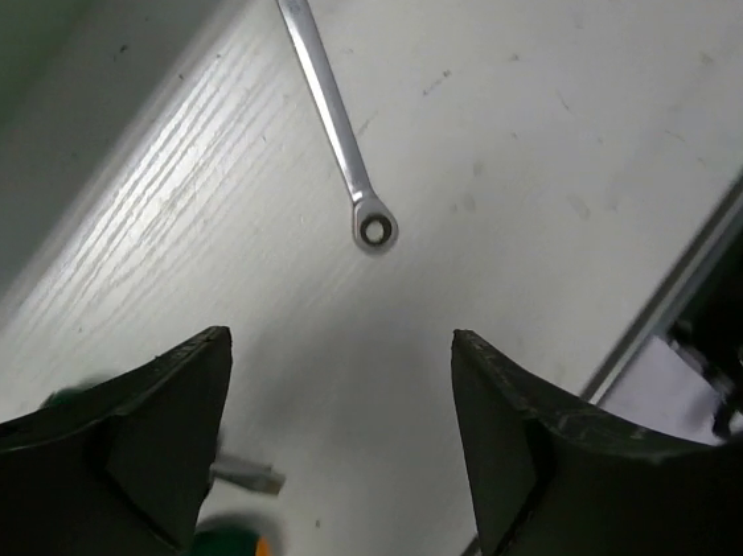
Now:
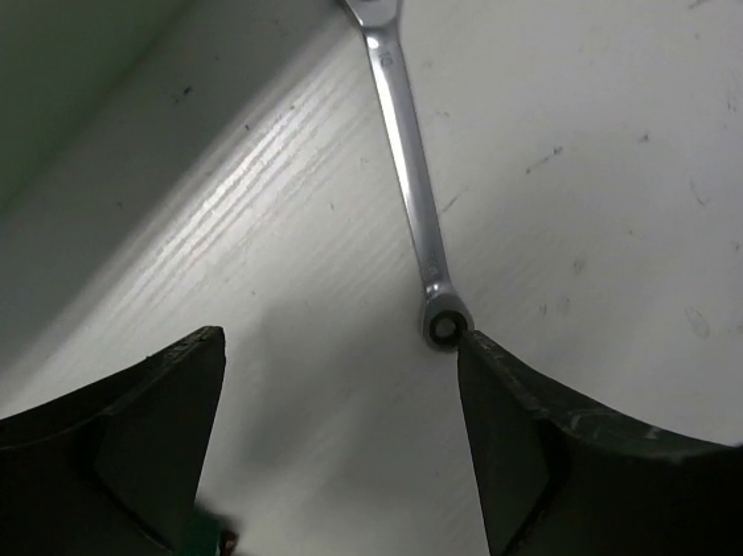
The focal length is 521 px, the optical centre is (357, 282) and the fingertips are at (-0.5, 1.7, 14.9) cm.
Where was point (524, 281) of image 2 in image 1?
[434, 186]
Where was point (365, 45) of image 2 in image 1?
out of view
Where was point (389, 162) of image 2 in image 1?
[308, 96]
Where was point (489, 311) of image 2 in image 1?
[409, 213]
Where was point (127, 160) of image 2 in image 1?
[76, 115]
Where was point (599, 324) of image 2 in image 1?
[501, 216]
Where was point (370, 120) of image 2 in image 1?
[288, 61]
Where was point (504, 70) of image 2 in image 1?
[394, 10]
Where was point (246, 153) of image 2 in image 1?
[183, 100]
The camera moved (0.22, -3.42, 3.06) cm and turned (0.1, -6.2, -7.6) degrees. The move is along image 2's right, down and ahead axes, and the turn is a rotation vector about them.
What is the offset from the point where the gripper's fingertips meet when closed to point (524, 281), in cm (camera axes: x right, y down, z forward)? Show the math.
In image 1: (434, 186)
Lens distortion: small
Without the rotation = (434, 186) rotated by (-0.1, 6.2, 7.6) degrees = (505, 200)
Parallax in y = 200 - 281 = -81 px
Pixels from centre = 200 - 282 = -82 px
Depth = (focal length * move down - pixels from centre * move ahead) / parallax = (521 * (-3.42) - (-82) * 3.06) / (-81) = (-1781.82 - (-250.92)) / (-81) = -1530.9 / (-81) = 18.9 cm
Right of the camera = (x - centre x) * depth / focal length = (524 - 357) * 18.9 / 521 = 6.1 cm
Down from the camera = (y - centre y) * depth / focal length = (281 - 282) * 18.9 / 521 = 0.0 cm
From the fingertips = (right, down, depth) - fingertips = (6.1, 0.0, 18.9) - (-0.5, 1.7, 14.9) = (6.6, -1.7, 4.0) cm
Would closing now pinch that exact spot? no
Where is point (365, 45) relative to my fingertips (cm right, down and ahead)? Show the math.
In image 1: out of view, so can't triangulate
Depth ~ 17.3 cm
Right of the camera = (x - centre x) * depth / focal length = (365 - 357) * 17.3 / 521 = 0.3 cm
Down from the camera = (y - centre y) * depth / focal length = (45 - 282) * 17.3 / 521 = -7.9 cm
From the fingertips = (right, down, depth) - fingertips = (0.3, -7.9, 17.3) - (-0.5, 1.7, 14.9) = (0.8, -9.6, 2.4) cm
Would closing now pinch that exact spot? no
